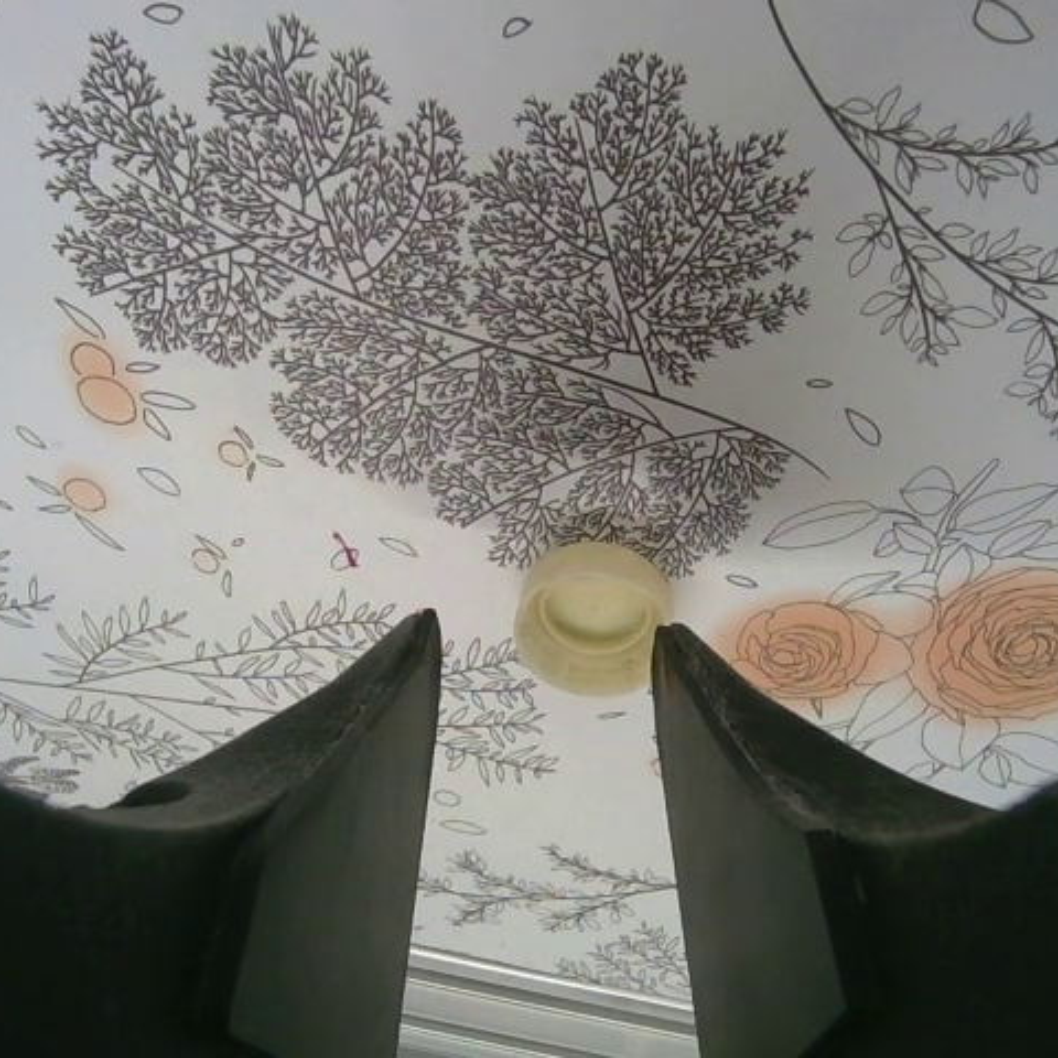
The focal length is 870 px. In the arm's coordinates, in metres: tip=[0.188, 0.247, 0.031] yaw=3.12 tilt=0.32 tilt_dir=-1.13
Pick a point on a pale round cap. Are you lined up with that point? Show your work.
Pale round cap: pixel (594, 618)
Going straight down, the gripper lands at: (560, 574)
Error right in the image ≈ 0.006 m
Error up in the image ≈ -0.012 m
Image right, in the arm's axes = (cos(yaw), sin(yaw)) = (cos(3.12), sin(3.12)) = (-1.000, 0.022)
Image up, in the arm's axes = (-sin(yaw), cos(yaw)) = (-0.022, -1.000)
Move = error right × image right + error up × image up = 0.006 × (-1.000, 0.022) + (-0.012) × (-0.022, -1.000) = (-0.006, 0.012) m
Target = tip + move = (0.188, 0.247) + (-0.006, 0.012) = (0.182, 0.259) m
Distance to move = √((-0.006)² + 0.012²) = 0.013 m
Lined up (within 0.02 m)? 0.013 < 0.02, so yes
